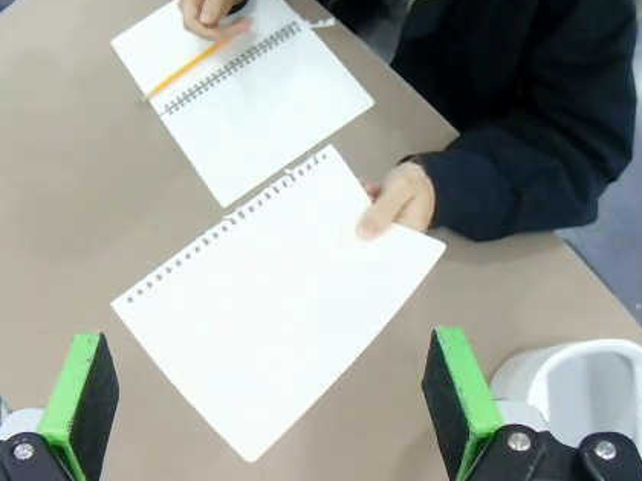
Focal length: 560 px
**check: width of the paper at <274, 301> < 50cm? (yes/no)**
Yes.

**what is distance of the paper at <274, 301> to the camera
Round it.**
58cm.

